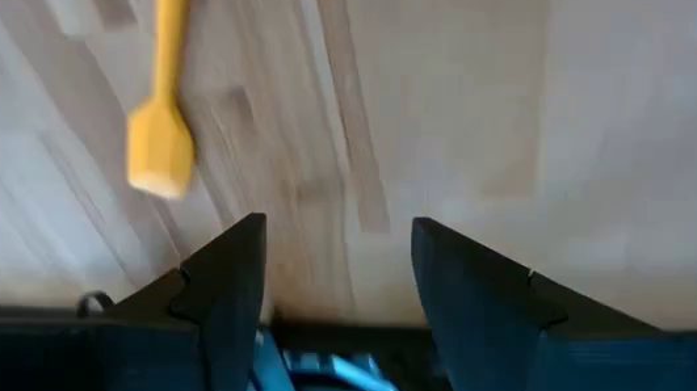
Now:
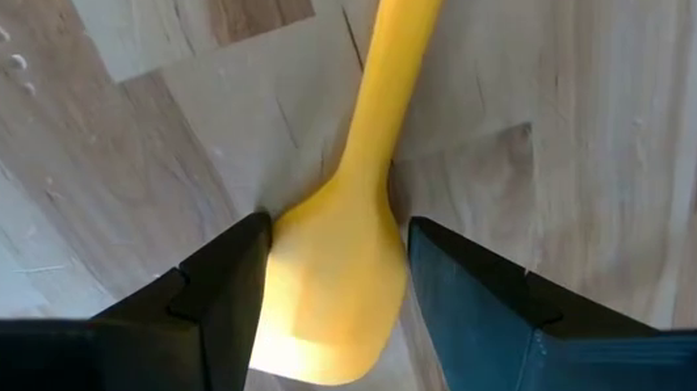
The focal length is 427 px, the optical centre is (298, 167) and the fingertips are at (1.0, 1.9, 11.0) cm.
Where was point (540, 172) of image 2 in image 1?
[255, 114]
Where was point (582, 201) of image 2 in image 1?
[283, 134]
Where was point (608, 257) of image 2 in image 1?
[307, 172]
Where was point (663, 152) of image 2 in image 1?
[319, 112]
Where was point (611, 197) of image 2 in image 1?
[298, 134]
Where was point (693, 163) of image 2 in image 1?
[339, 120]
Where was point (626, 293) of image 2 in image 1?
[326, 199]
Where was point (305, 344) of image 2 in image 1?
[151, 171]
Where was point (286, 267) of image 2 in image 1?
[142, 132]
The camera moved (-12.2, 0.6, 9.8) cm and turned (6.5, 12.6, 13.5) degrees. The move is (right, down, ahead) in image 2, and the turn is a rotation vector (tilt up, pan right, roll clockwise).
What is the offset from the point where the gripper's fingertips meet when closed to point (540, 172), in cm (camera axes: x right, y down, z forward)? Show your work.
In image 1: (255, 114)
Lens distortion: small
Corrected for the turn = (255, 114) rotated by (-6.5, -12.6, -13.5) degrees = (152, 184)
Shift in x = 152 - 540 = -388 px
Pixels from centre = 152 - 298 = -146 px
Depth = (focal length * move right - pixels from centre * move ahead) / shift = (427 * (-12.2) - (-146) * 9.8) / (-388) = (-5209.4 - (-1430.8)) / (-388) = -3778.6 / (-388) = 9.7 cm
Right of the camera = (x - centre x) * depth / focal length = (540 - 298) * 9.7 / 427 = 5.5 cm
Down from the camera = (y - centre y) * depth / focal length = (172 - 167) * 9.7 / 427 = 0.1 cm
Offset = (right, down, depth) - fingertips = (5.5, 0.1, 9.7) - (1.0, 1.9, 11.0) = (4.5, -1.8, -1.3) cm
Would the fingertips close on that exact spot? no
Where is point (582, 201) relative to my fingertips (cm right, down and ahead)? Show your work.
In image 1: (283, 134)
Lens distortion: small
Corrected for the turn = (283, 134) rotated by (-6.5, -12.6, -13.5) degrees = (186, 198)
Shift in x = 186 - 582 = -396 px
Pixels from centre = 186 - 298 = -112 px
Depth = (focal length * move right - pixels from centre * move ahead) / shift = (427 * (-12.2) - (-112) * 9.8) / (-396) = (-5209.4 - (-1097.6)) / (-396) = -4111.8 / (-396) = 10.4 cm
Right of the camera = (x - centre x) * depth / focal length = (582 - 298) * 10.4 / 427 = 6.9 cm
Down from the camera = (y - centre y) * depth / focal length = (201 - 167) * 10.4 / 427 = 0.8 cm
Offset = (right, down, depth) - fingertips = (6.9, 0.8, 10.4) - (1.0, 1.9, 11.0) = (5.9, -1.1, -0.6) cm
Would the fingertips close on that exact spot? no
